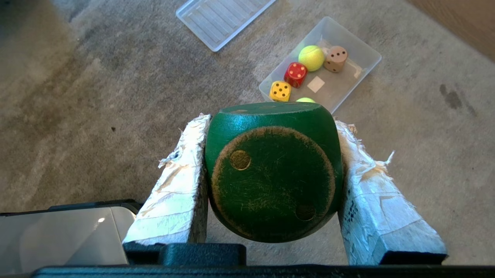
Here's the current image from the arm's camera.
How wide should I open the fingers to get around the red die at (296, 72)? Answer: 5.1 centimetres
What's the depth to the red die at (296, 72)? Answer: 62.7 centimetres
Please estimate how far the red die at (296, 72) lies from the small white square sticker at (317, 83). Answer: 8.1 centimetres
